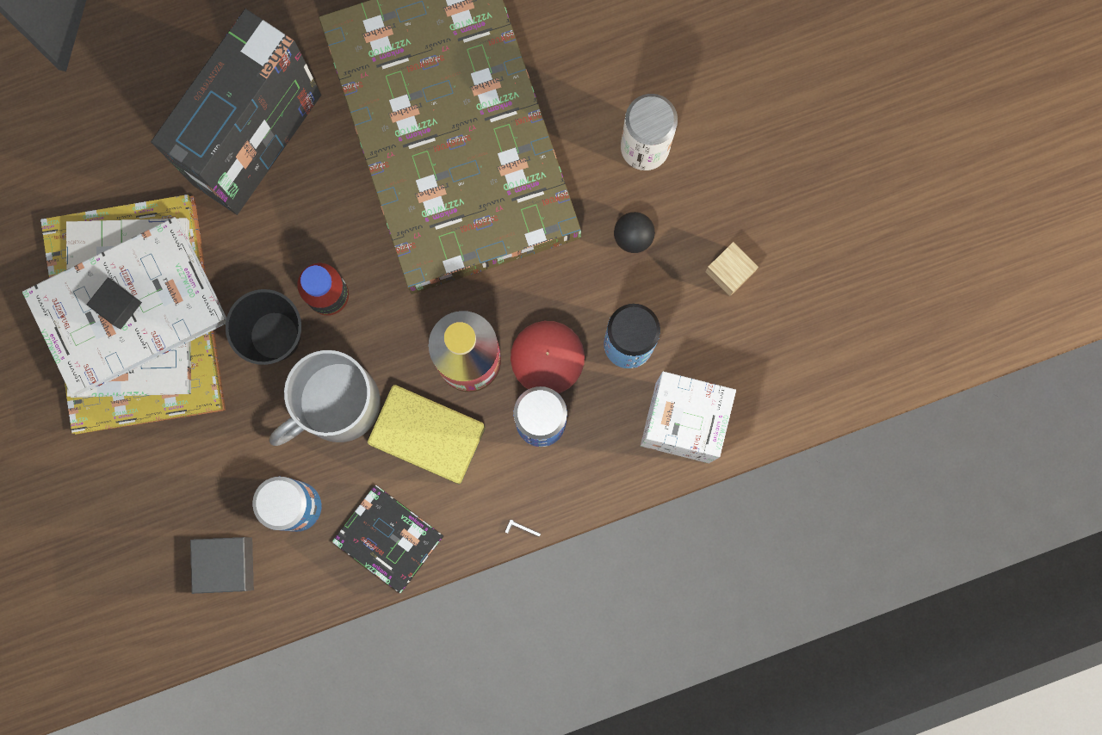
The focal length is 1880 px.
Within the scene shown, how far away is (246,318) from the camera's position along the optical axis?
77.62 inches

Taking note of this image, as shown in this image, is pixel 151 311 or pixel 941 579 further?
pixel 941 579

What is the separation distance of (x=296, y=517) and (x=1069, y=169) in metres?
0.90

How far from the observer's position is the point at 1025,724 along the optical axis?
283.7 cm

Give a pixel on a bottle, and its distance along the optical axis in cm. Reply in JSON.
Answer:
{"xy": [323, 289], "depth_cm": 190.2}

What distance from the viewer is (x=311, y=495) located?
1.91m

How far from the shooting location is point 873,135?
2.03 meters

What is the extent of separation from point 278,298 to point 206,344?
104mm

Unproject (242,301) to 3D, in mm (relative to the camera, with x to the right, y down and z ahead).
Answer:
(-318, -68, 1931)

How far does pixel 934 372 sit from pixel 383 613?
3.746 ft

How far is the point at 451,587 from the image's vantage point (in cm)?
285.7

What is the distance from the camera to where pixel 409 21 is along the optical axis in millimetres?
1983

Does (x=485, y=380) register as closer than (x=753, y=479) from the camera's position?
Yes

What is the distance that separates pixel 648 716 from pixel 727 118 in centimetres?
97.9

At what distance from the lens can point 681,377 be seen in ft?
6.13

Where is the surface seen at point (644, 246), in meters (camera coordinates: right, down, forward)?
(0.099, -0.128, 1.982)

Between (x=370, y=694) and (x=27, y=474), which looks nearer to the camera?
(x=27, y=474)

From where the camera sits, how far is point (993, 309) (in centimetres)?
200.7
